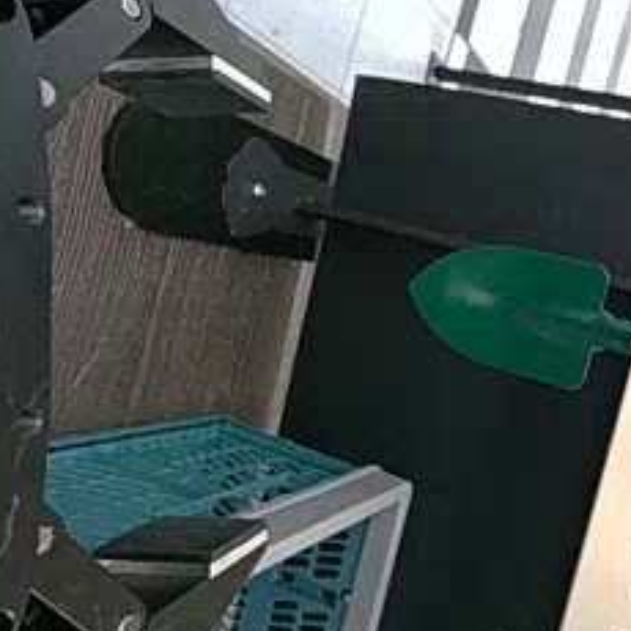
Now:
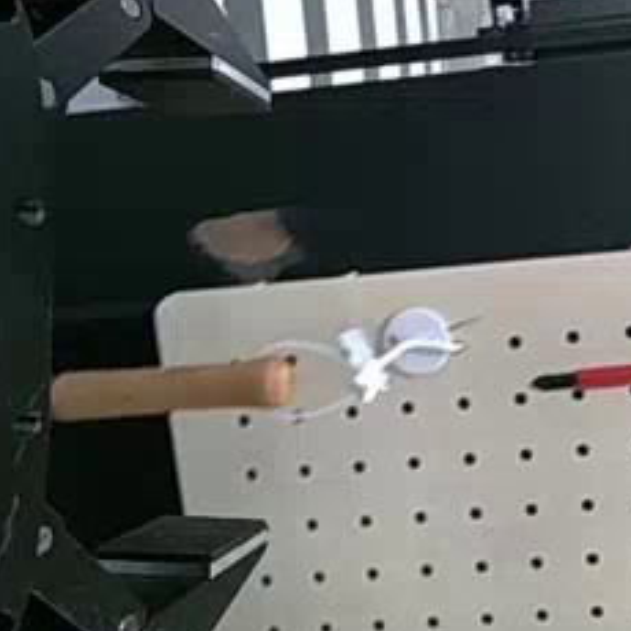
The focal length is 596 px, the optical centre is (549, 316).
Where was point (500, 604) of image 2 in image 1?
out of view
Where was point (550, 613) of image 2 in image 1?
out of view
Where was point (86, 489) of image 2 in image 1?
[511, 411]
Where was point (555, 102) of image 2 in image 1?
out of view
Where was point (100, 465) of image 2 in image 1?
[530, 396]
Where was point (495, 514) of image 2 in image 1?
out of view
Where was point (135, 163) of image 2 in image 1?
out of view
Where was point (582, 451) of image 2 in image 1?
out of view
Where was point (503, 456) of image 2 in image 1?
out of view
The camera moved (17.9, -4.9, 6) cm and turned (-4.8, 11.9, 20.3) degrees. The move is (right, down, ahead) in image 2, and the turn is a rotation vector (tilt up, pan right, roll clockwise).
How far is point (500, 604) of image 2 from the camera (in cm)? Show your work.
Same point in image 1: out of view, so can't triangulate
Depth by eye ≈ 31.3 cm
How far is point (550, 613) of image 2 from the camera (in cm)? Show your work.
Same point in image 1: out of view, so can't triangulate
Depth by eye ≈ 31.3 cm
